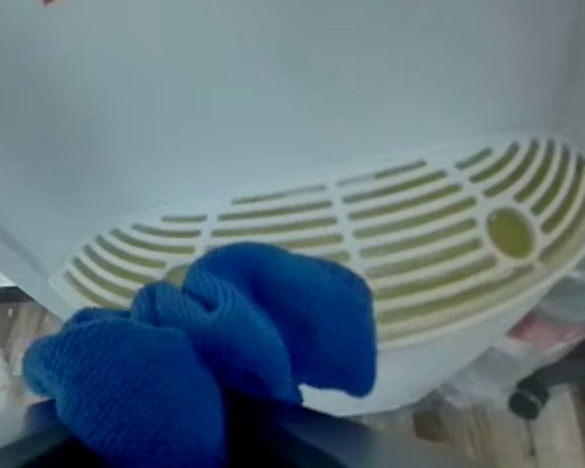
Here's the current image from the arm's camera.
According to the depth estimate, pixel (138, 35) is 7.2cm from the camera.
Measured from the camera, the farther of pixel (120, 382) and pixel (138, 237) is pixel (138, 237).
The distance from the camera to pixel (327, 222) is 10.6cm.
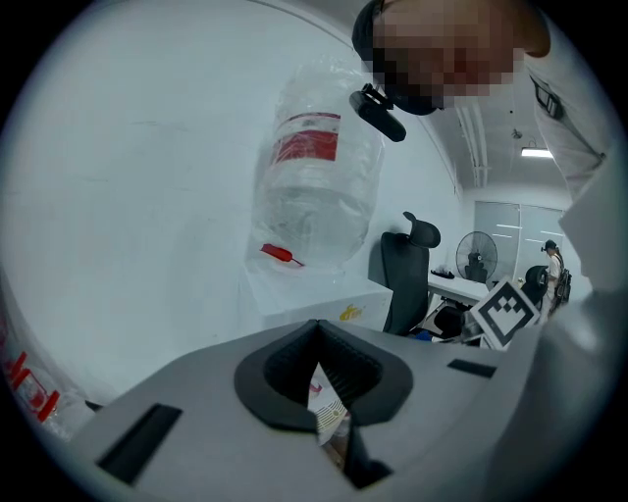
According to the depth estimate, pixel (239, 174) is 32.4cm from the camera.
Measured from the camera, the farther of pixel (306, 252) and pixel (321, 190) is pixel (306, 252).
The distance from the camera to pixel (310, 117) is 19.4cm.
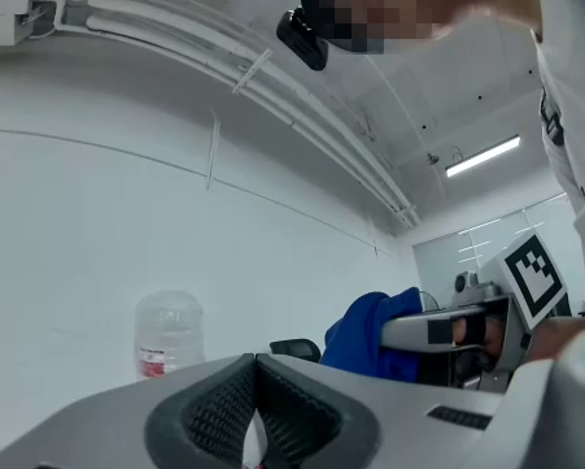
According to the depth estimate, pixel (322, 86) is 185.2cm from the camera.
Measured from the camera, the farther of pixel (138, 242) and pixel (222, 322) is pixel (222, 322).
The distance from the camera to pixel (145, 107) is 92.2cm.
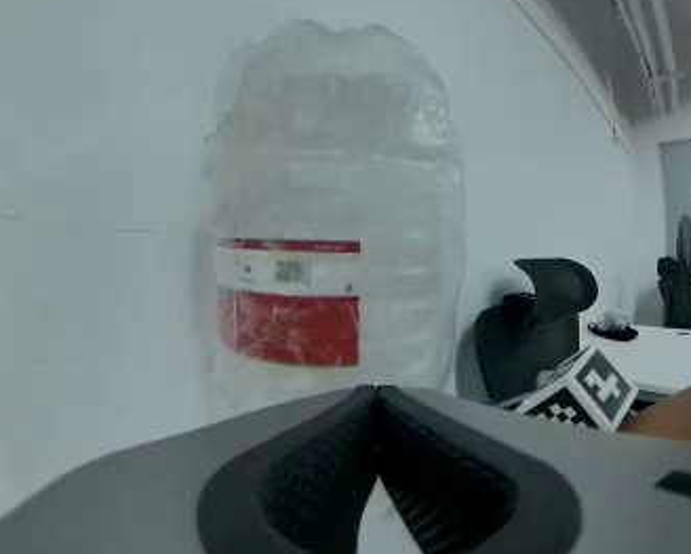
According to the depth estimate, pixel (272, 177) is 20.7cm from the camera.
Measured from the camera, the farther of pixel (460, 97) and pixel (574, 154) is pixel (574, 154).
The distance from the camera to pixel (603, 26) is 155.0cm.
